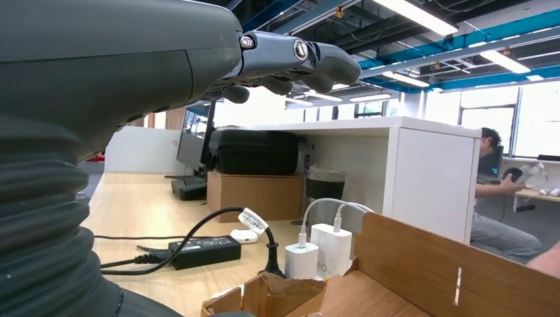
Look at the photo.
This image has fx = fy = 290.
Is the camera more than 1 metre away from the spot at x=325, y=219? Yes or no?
no
